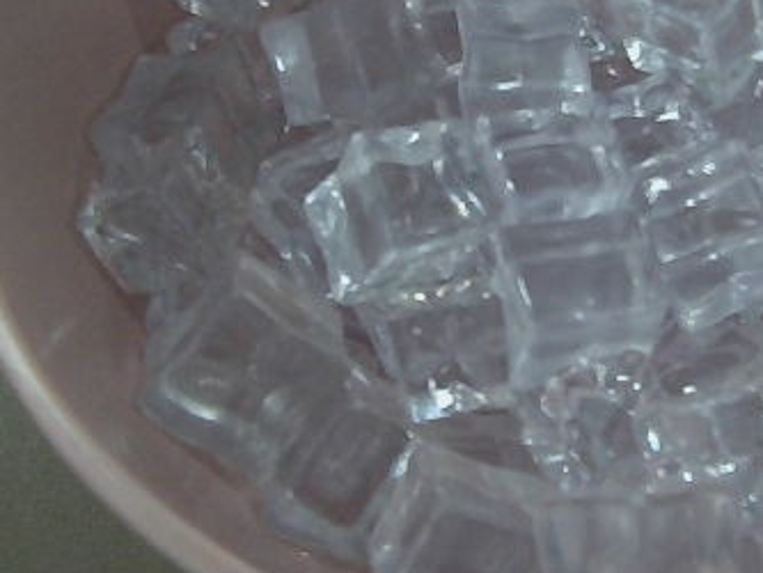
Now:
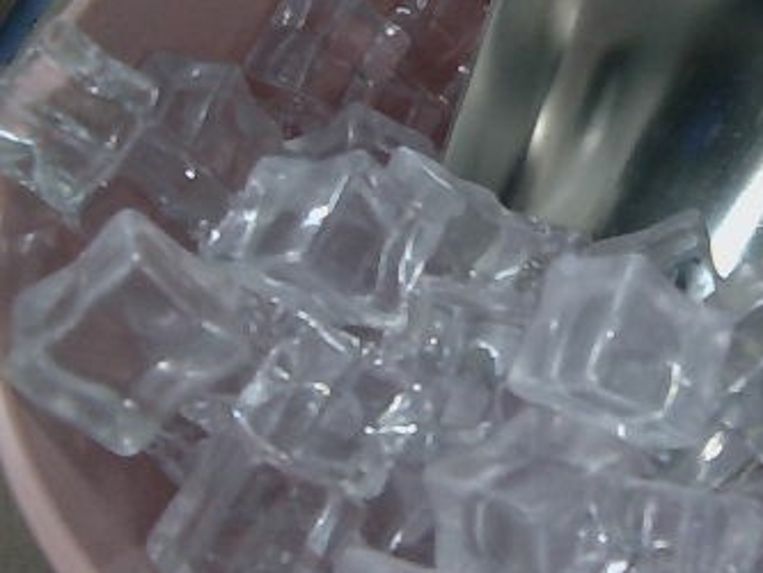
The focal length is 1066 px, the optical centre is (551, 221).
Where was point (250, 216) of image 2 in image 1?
moved
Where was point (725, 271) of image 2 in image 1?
moved
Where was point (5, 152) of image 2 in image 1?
moved
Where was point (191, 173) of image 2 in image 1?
moved
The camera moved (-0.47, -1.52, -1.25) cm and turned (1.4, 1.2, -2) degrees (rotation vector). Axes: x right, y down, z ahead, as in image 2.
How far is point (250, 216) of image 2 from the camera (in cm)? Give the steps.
Same point in image 1: it moved, so can't triangulate
Estimated depth ≈ 18.9 cm
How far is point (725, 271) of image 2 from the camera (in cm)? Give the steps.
Same point in image 1: it moved, so can't triangulate
Estimated depth ≈ 19.6 cm
